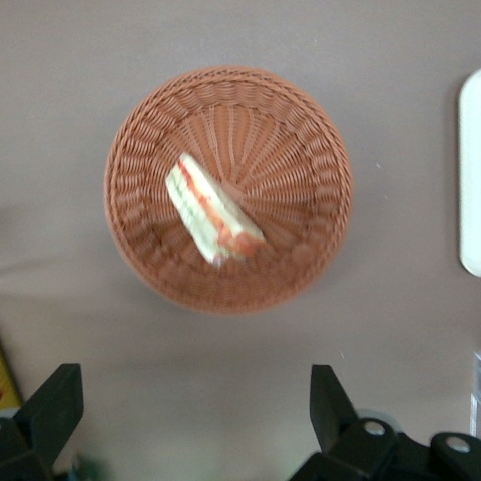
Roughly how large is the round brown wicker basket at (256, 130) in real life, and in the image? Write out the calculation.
True span ~ 28.7 cm
Edge pixels: (228, 66), (228, 312)
Apparent span = 312 - 66 = 246 px
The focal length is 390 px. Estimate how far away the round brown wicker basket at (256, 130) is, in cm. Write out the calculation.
Distance = focal length * true span / apparent span = 390 * 28.7 / 246 = 45.5 cm
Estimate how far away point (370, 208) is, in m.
0.512
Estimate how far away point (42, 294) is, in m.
0.552
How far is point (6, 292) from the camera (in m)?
0.552
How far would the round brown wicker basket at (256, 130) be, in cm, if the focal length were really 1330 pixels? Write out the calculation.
Distance = focal length * true span / apparent span = 1330 * 28.7 / 246 = 155.2 cm
